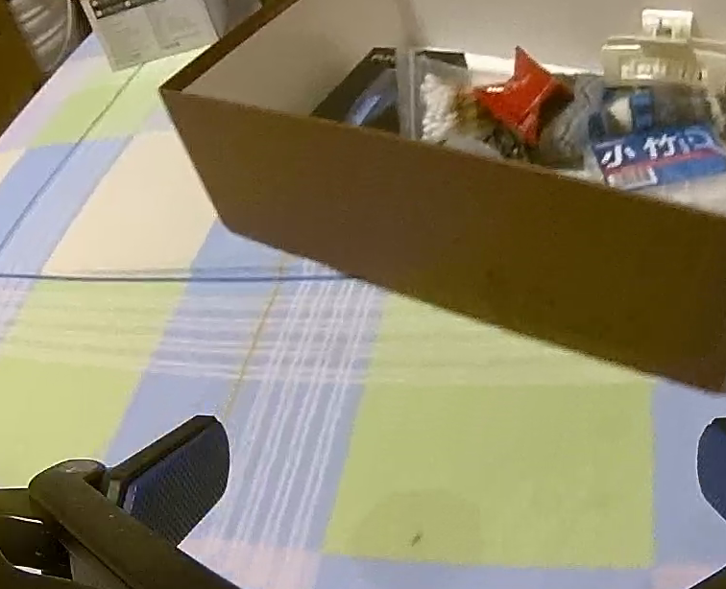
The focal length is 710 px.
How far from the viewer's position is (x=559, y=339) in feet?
1.157

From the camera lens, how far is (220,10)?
717mm

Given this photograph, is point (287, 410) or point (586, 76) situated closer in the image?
point (287, 410)

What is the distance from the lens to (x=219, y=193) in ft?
1.515

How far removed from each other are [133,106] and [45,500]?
2.131ft

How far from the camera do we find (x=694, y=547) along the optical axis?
0.268 meters

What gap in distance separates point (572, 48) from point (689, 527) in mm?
365

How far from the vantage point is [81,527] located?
79mm

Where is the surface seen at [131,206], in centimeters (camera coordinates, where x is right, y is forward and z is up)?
(-18.7, 55.2, 6.7)

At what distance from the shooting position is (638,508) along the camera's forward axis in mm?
289

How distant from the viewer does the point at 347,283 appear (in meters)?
0.435

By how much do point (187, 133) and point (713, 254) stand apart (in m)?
0.311

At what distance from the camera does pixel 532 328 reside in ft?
1.185

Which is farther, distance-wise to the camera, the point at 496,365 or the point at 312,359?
the point at 312,359

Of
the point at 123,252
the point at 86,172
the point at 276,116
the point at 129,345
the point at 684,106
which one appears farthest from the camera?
the point at 86,172

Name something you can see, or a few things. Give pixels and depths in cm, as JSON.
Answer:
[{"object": "blue pack", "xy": [659, 159], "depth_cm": 38.0}, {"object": "red packet", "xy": [520, 97], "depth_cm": 42.6}, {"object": "white clip", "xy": [664, 54], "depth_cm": 41.9}, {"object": "black case", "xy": [371, 87], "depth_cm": 48.3}]

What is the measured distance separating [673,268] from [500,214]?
0.260 ft

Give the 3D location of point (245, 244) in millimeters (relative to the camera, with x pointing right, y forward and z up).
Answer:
(-80, 483, 33)
